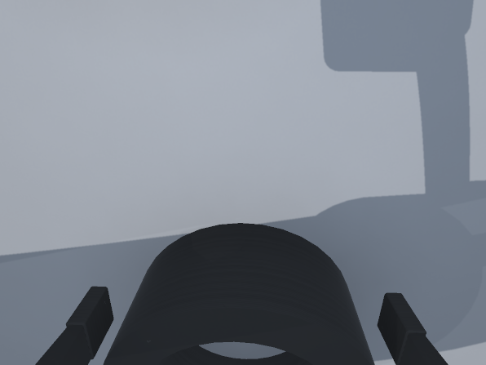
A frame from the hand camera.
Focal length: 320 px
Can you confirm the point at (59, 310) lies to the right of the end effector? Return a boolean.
false
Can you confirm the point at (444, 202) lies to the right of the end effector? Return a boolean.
true
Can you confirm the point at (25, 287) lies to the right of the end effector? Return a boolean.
false
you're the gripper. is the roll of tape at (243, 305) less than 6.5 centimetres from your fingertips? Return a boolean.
true
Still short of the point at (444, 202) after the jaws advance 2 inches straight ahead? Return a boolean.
false
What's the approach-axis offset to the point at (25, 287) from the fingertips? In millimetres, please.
30
